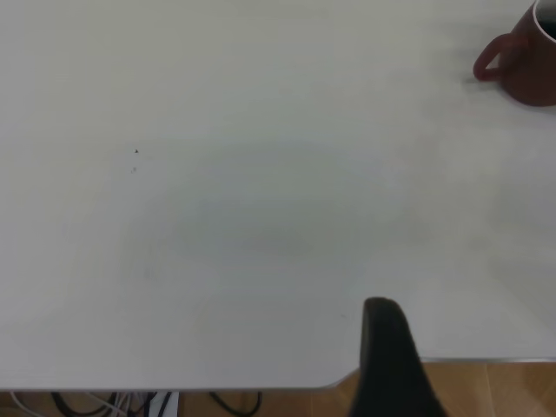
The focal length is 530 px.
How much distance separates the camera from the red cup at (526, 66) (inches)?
20.8 inches
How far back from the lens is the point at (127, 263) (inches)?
19.5 inches
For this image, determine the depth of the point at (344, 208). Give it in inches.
20.5 inches
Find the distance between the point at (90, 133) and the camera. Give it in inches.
21.9 inches
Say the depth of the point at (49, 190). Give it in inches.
20.8 inches
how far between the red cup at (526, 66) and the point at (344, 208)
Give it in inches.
8.9 inches
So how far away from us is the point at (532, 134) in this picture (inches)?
22.0 inches
